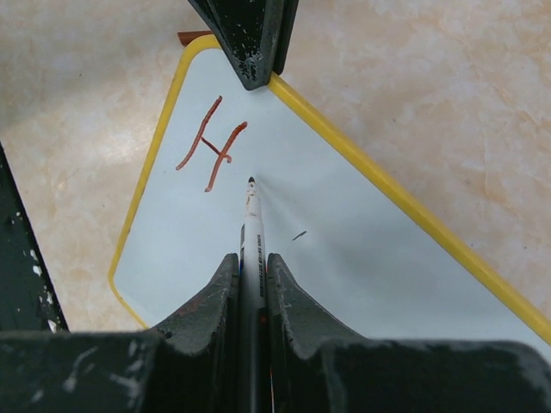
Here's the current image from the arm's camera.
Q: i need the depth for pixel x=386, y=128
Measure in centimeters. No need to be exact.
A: Around 40 cm.
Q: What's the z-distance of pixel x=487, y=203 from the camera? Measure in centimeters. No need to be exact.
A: Around 39 cm.
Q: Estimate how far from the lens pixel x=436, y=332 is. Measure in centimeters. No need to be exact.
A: Around 17 cm.
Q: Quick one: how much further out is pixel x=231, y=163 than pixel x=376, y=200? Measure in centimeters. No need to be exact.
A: Around 4 cm.
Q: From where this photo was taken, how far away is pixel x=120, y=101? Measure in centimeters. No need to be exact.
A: Around 40 cm.
